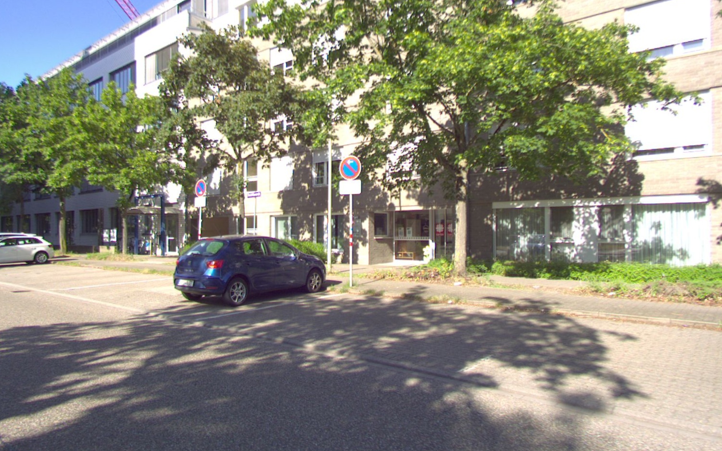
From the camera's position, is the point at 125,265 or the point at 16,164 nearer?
the point at 125,265

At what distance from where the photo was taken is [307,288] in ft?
37.8

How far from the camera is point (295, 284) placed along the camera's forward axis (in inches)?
438

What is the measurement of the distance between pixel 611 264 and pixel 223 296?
10.1m

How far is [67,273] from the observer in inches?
744

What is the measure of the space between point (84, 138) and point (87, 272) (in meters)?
5.87

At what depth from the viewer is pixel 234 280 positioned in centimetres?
960

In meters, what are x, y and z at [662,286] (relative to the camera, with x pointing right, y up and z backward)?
(5.89, -1.17, -9.94)

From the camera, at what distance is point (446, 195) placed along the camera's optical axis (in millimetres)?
16330

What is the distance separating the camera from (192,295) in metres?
10.4

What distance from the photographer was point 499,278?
44.2 ft

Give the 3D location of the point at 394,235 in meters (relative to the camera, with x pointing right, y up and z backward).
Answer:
(1.54, -0.45, -22.85)

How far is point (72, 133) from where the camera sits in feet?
73.5

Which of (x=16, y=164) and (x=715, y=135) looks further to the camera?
(x=16, y=164)

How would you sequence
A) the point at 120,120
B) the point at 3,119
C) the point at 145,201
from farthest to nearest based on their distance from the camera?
1. the point at 145,201
2. the point at 3,119
3. the point at 120,120

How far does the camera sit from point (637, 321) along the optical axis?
8.04 m

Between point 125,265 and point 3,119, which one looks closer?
point 125,265

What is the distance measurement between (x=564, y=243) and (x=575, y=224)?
0.79m

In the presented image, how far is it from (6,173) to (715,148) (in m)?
32.3

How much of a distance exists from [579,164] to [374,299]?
5257 millimetres

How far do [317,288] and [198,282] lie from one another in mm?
3281

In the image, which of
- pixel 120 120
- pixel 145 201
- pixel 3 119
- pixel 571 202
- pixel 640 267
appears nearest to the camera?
pixel 640 267

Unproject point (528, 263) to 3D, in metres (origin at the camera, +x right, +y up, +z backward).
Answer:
(5.33, -1.17, -15.88)
